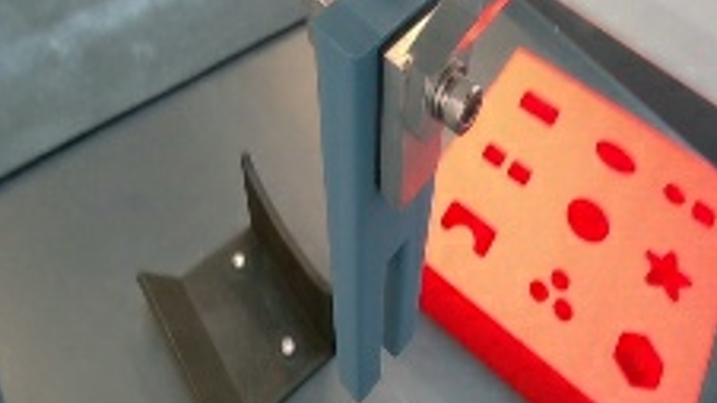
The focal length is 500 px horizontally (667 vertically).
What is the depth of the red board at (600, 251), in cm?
40.8
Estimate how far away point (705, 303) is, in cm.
37.7
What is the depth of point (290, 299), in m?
0.411
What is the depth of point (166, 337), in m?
0.360
